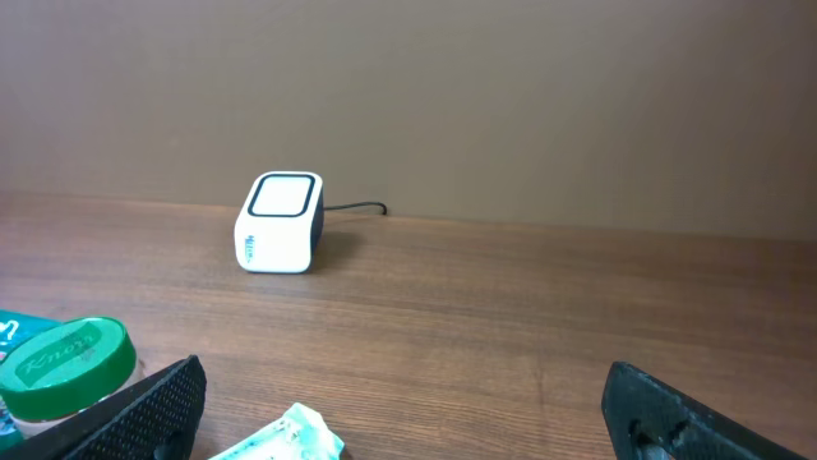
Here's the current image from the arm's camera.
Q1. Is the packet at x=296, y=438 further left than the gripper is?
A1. Yep.

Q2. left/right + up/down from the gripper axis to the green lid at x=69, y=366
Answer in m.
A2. left: 0.197, then down: 0.102

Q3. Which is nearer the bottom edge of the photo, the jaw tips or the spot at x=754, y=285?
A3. The jaw tips.

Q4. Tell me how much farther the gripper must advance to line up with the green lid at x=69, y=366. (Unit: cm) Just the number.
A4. 11.2

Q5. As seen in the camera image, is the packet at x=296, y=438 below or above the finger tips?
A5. Below.

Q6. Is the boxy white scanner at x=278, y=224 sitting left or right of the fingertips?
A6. left

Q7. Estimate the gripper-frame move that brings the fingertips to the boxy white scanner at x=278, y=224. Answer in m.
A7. left: 0.148, then down: 0.123, then forward: 0.364

